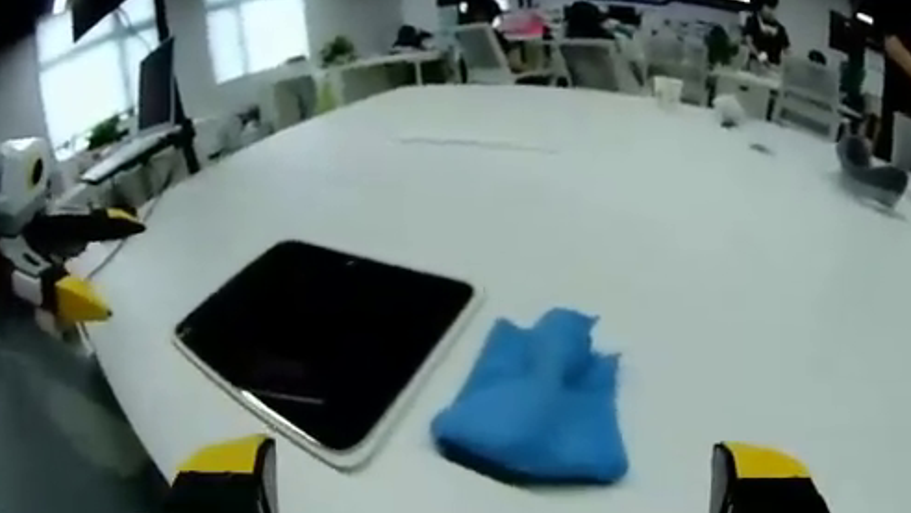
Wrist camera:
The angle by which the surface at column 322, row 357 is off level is 0 degrees.
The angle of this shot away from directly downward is 57 degrees.
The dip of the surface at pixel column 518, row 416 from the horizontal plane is 9 degrees.
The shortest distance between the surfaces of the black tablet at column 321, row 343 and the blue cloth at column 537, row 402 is 3.4 centimeters.
